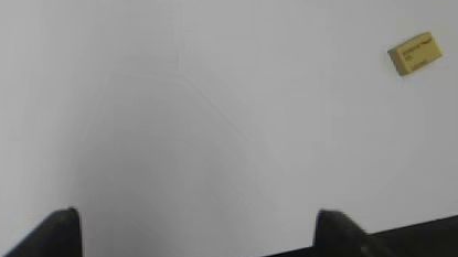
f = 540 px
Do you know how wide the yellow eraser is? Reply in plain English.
About 2.2 cm.
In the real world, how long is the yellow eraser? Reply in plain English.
It measures roughly 3.5 cm.
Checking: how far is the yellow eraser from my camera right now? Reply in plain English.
Depth: 39.7 cm.
